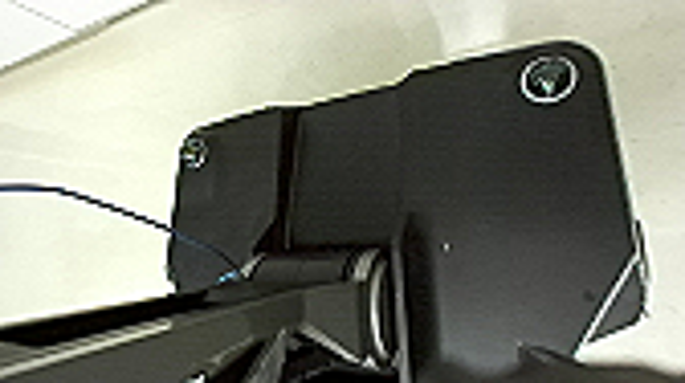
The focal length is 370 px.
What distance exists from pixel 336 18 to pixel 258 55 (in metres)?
0.224

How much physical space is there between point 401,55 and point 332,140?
0.340m

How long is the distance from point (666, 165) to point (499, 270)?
39.5 centimetres

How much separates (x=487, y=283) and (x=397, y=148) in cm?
20.5

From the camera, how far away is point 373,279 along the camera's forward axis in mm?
373

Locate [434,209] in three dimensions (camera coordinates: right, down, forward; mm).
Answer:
(107, 21, 428)

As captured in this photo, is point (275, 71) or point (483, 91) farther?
point (275, 71)

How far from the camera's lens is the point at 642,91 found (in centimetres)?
59.1

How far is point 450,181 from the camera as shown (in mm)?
428

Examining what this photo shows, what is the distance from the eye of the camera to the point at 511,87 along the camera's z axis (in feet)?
1.372

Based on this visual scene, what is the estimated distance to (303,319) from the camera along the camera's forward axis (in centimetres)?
30.5

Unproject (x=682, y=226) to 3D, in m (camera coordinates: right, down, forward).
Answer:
(0.510, 0.052, 0.549)

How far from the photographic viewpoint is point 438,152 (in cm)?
43.9

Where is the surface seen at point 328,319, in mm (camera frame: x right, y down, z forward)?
(-12, 114, 327)

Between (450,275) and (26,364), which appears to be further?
(450,275)

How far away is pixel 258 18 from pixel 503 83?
74.8cm

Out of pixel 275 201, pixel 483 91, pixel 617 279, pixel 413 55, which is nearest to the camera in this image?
pixel 617 279

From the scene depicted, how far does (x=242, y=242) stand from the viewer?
1.812ft

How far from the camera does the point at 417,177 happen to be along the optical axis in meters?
0.442

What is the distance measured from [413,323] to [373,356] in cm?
6.6

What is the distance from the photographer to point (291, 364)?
33.6 centimetres

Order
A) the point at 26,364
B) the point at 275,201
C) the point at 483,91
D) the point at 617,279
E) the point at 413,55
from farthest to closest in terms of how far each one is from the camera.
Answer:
1. the point at 413,55
2. the point at 275,201
3. the point at 483,91
4. the point at 617,279
5. the point at 26,364

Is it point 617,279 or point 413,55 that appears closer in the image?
point 617,279
